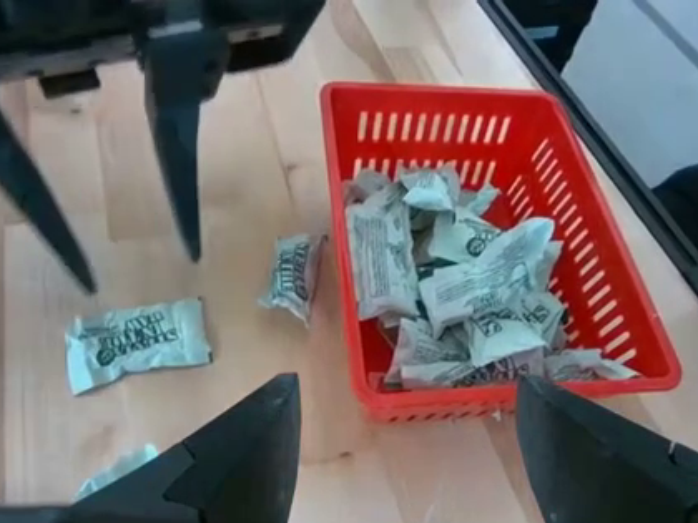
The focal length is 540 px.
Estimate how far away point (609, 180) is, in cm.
31.3
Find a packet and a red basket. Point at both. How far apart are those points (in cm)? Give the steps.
Packet: at (142, 339), depth ≈ 21.8 cm
Red basket: at (396, 125), depth ≈ 25.2 cm
Offset in the image plane ≈ 14.4 cm
Depth offset = 25.2 - 21.8 = 3.4 cm
Total distance = √(offset in the image plane² + depth offset²) = √(14.4² + 3.4²) = 14.8 cm
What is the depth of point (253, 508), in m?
0.074
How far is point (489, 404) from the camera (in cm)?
18.4
